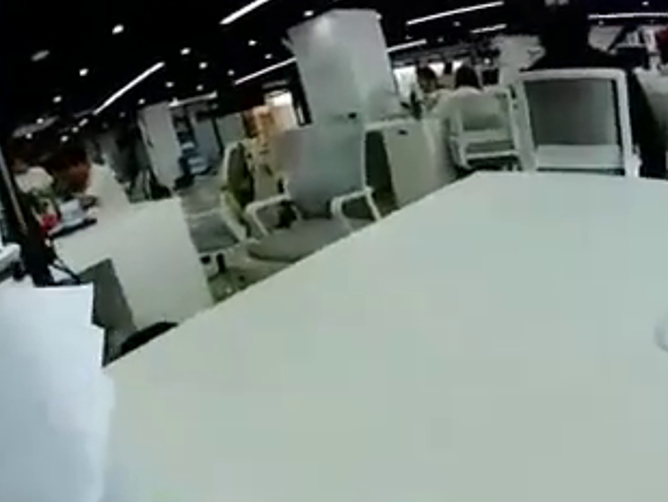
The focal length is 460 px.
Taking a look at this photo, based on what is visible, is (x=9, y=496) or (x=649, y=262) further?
(x=649, y=262)

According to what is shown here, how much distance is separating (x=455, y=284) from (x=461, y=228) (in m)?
0.198

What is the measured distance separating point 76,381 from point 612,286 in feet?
1.354

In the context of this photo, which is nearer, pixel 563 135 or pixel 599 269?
pixel 599 269

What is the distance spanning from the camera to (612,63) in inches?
53.94

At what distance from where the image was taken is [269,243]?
85.72 inches

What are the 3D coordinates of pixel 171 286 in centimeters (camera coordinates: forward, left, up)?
(190.9, 71.0, -14.6)

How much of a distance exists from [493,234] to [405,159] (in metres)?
3.007

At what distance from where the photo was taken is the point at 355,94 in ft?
20.927

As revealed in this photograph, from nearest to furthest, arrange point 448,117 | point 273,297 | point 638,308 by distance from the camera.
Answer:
point 638,308 → point 273,297 → point 448,117

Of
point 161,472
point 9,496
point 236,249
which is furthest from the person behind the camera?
point 236,249

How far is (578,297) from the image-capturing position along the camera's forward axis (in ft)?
1.171

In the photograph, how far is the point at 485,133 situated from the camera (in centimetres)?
326.7

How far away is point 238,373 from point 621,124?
64.14 inches

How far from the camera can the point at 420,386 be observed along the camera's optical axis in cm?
28.9

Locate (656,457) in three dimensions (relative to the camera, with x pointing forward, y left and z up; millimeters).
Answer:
(175, -171, -97)

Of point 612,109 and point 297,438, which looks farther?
point 612,109

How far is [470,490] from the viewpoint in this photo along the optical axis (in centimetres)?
19.4

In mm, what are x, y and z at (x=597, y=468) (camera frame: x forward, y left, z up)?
(183, -137, -102)

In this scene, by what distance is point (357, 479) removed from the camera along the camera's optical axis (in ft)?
0.717

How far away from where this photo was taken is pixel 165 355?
41.7 cm

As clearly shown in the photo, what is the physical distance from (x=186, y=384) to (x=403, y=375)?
179mm

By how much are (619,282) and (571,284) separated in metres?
0.049
